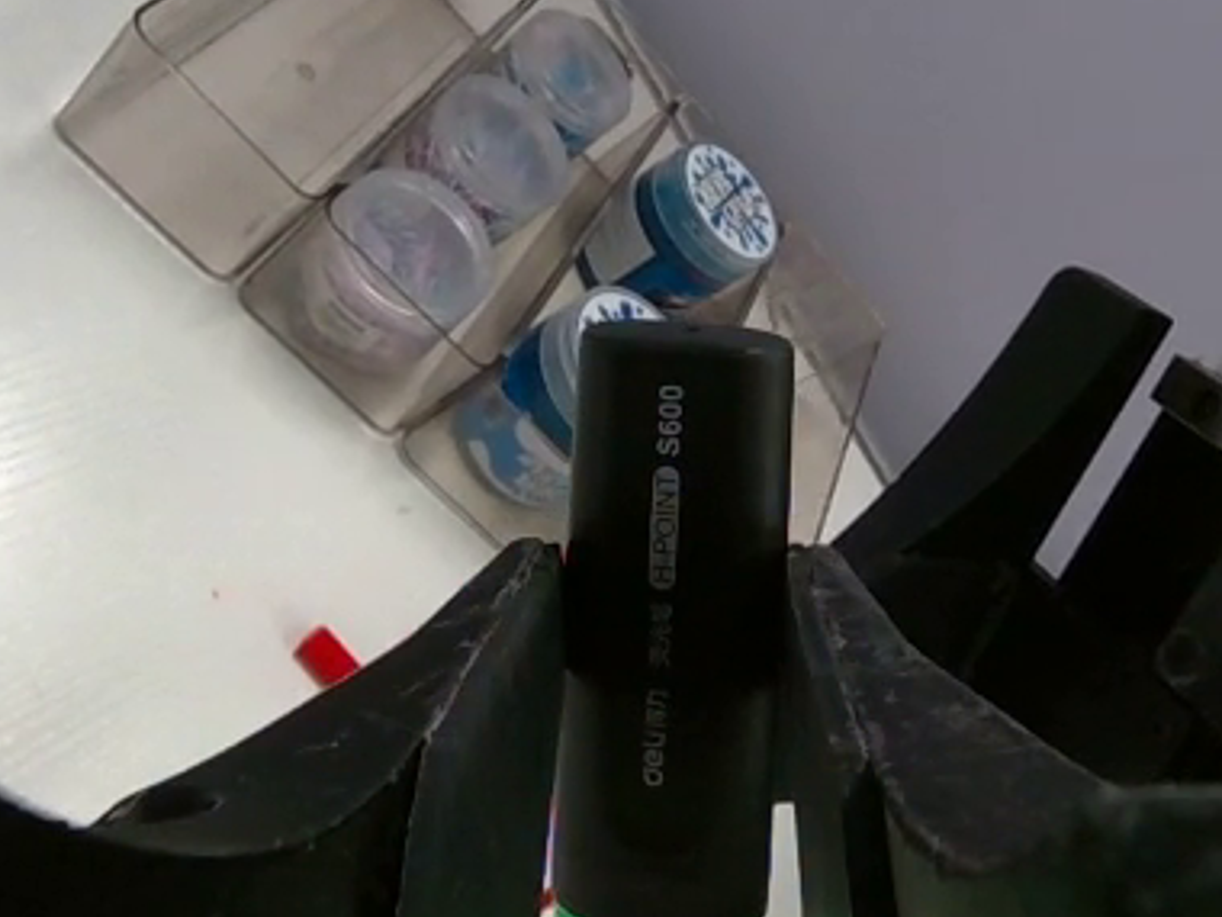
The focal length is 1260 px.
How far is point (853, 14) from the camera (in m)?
0.698
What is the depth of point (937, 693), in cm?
9.1
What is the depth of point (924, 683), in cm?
9.4
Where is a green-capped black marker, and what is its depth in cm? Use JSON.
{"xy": [683, 452], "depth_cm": 13.6}
